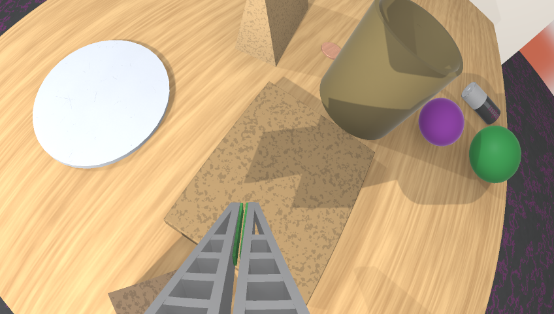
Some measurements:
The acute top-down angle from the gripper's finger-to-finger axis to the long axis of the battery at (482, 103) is 37 degrees.
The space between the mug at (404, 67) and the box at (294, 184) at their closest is 1.3 cm.
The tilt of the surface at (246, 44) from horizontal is 90 degrees.
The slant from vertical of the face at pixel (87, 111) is 90 degrees.
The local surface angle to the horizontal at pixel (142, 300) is 52 degrees.
